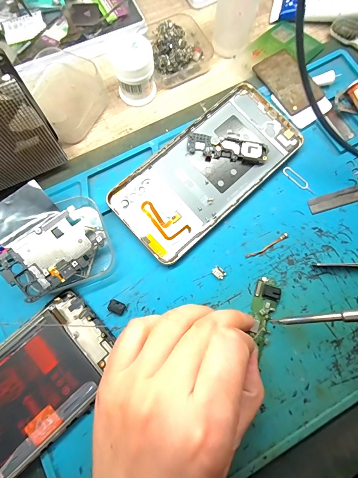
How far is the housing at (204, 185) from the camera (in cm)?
22.2
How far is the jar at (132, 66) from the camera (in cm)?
22.9
